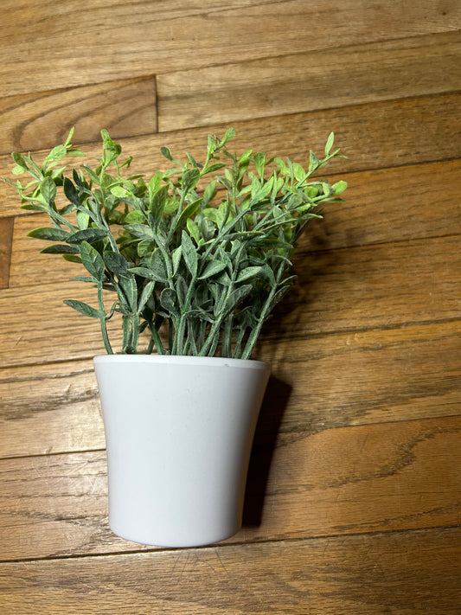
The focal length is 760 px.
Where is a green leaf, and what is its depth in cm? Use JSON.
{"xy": [189, 253], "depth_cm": 41.3}
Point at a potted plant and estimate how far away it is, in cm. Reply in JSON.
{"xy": [180, 316], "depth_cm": 42.4}
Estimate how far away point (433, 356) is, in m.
0.50
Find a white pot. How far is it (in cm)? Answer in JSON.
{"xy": [177, 445], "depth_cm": 42.0}
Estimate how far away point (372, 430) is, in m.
0.49
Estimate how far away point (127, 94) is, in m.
0.56
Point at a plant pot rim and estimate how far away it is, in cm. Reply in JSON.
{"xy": [182, 361], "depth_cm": 41.3}
